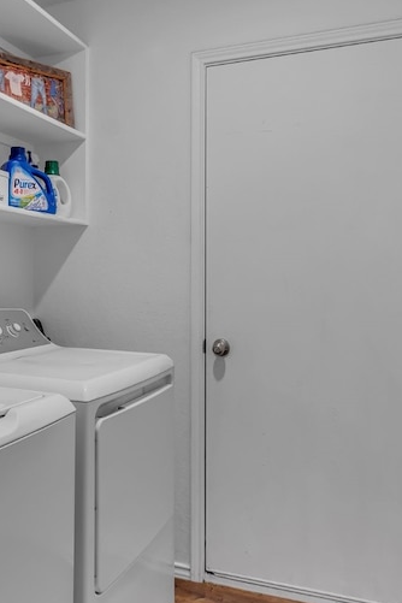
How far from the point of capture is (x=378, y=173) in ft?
7.08

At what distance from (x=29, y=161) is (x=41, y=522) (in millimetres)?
1476

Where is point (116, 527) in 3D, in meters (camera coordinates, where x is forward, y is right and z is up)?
(1.64, -0.24, -0.62)

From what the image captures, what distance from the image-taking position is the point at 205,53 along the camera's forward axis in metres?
2.33

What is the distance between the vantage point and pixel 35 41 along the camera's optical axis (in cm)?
234

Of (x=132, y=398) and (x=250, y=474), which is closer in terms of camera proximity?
(x=132, y=398)

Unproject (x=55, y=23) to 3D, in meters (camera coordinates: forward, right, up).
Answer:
(2.20, -0.56, 1.07)

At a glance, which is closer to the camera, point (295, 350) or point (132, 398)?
point (132, 398)

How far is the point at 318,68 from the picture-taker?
2.21 meters

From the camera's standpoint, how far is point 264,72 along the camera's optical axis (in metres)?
2.27

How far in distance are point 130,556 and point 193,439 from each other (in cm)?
69

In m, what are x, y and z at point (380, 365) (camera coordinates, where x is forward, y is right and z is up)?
(2.18, 0.62, -0.22)

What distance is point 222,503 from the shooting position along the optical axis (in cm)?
235

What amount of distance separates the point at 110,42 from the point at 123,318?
1.16m

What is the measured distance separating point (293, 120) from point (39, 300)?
4.23 feet

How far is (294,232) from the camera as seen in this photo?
7.37 ft

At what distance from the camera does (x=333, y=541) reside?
7.34 feet

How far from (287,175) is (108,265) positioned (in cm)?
80

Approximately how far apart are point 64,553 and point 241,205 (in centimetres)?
143

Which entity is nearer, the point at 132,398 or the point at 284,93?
the point at 132,398

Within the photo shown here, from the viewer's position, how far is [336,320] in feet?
7.27
